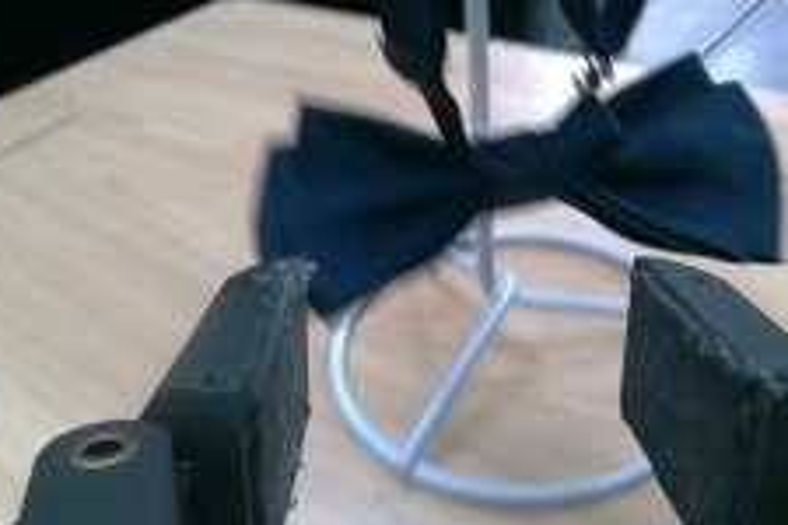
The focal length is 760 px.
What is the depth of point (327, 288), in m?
0.15
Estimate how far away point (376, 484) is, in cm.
23.7
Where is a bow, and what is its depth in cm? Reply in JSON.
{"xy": [653, 159], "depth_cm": 15.6}
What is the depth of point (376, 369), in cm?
27.7
